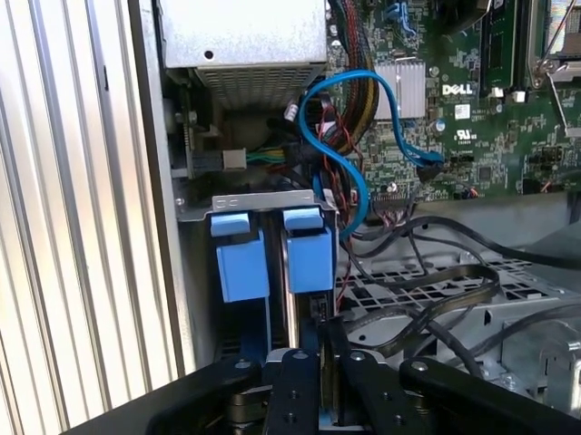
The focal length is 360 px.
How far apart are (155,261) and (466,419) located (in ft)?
0.89

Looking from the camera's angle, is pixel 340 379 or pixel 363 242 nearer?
pixel 340 379

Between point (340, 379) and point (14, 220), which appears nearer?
point (340, 379)

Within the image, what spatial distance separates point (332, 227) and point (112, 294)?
23.0cm

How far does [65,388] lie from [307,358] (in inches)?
12.07

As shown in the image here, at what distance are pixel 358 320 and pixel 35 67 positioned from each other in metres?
0.30

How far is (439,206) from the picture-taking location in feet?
1.06

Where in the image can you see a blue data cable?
[337,158]

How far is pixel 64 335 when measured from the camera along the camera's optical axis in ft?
1.01

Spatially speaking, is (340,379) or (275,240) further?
(275,240)

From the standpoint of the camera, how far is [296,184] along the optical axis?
0.863 feet

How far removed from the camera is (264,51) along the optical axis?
0.14 meters

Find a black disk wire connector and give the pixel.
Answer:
(318, 311)

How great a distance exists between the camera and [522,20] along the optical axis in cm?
28.6

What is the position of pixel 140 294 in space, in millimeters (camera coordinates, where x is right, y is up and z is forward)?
(-129, -63, 310)

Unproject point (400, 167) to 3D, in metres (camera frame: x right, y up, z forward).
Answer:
(0.093, 0.046, 0.301)

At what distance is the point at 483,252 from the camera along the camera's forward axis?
33.0 centimetres

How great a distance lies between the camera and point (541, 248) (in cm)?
27.9

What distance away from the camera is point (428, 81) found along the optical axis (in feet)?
0.95
